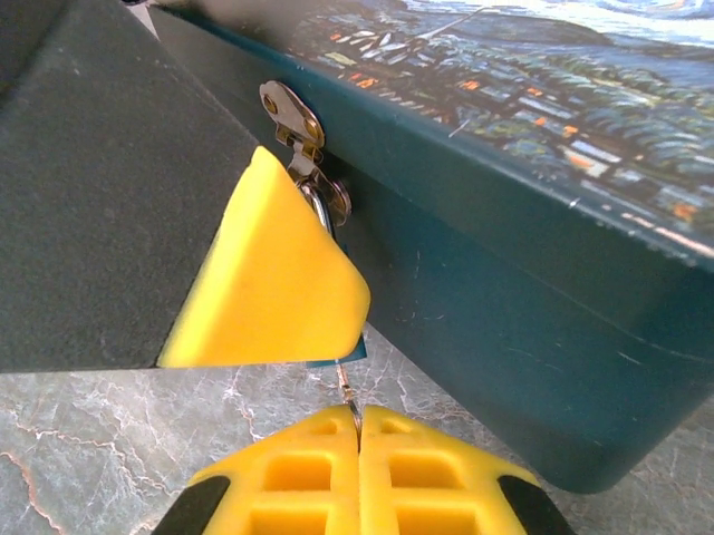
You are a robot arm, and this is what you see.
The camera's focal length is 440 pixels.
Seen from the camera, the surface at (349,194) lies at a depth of 10 cm.
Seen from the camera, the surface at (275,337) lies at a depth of 7 cm.
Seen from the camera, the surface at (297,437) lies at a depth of 8 cm.
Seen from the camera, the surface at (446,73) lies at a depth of 7 cm.
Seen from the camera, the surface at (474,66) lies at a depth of 7 cm.
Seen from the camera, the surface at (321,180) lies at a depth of 10 cm.
